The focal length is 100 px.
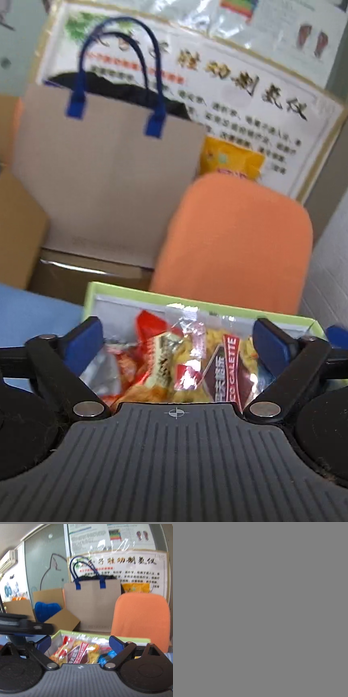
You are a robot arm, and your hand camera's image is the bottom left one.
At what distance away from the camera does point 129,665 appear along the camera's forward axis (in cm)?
5.2

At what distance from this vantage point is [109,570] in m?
0.810

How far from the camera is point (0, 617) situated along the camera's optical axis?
3.00 inches

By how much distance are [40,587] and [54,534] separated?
2.386ft

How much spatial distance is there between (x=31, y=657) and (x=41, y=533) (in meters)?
1.497

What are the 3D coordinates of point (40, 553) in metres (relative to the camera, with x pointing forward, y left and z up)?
(1.056, 0.593, 0.755)

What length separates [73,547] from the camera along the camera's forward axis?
0.841 meters

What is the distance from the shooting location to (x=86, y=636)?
0.284 metres

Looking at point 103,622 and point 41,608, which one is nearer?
point 103,622

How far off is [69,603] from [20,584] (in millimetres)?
1331

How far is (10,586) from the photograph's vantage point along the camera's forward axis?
5.416 feet

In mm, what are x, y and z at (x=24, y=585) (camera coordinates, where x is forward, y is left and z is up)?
(1396, 1037, 434)

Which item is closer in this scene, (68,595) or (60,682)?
(60,682)

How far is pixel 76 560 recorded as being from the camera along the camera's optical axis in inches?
34.58

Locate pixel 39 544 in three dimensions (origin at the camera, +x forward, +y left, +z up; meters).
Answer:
(1.008, 0.617, 0.905)

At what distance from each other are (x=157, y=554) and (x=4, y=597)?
3.077 metres

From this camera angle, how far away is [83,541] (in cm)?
78.2

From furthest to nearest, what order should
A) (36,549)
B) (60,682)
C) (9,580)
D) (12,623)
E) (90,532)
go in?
(9,580), (36,549), (90,532), (12,623), (60,682)

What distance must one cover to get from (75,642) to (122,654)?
0.544ft

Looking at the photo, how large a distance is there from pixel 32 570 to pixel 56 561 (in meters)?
0.486

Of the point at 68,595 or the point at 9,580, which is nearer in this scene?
the point at 68,595

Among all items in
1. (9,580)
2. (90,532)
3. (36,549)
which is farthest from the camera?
(9,580)

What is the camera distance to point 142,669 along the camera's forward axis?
0.045m
